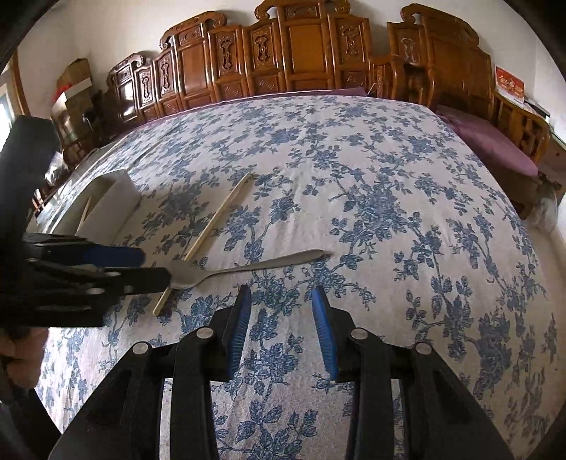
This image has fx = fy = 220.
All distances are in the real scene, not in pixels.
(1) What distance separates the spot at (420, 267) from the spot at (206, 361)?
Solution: 6.5 inches
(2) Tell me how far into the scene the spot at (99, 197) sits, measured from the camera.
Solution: 11.0 inches
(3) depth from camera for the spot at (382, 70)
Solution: 22.6 inches
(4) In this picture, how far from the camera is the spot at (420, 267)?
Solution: 5.9 inches
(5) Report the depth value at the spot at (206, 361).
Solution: 2.6 inches
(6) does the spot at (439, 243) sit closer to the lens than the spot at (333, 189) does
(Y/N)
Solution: Y
